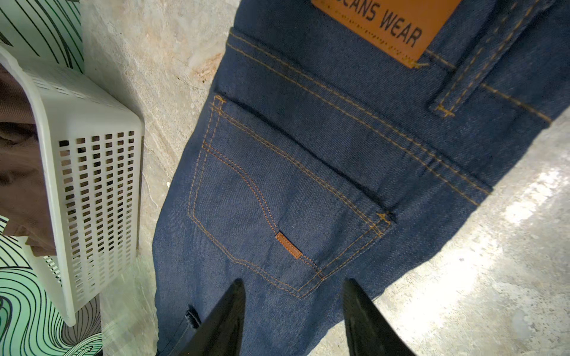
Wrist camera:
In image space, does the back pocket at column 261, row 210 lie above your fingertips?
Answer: yes
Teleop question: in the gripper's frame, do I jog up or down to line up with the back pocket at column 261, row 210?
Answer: down
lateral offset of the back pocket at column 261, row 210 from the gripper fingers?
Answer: 3 centimetres to the left
